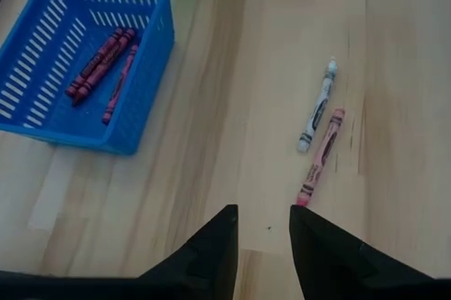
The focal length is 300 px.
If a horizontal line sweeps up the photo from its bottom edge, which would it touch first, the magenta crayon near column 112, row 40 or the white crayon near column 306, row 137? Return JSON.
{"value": "the white crayon"}
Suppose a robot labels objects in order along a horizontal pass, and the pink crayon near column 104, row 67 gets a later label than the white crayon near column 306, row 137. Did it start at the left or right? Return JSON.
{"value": "right"}
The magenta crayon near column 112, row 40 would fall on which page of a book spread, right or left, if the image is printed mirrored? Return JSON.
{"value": "right"}
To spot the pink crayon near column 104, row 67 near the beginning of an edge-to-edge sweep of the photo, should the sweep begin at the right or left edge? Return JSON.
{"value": "left"}
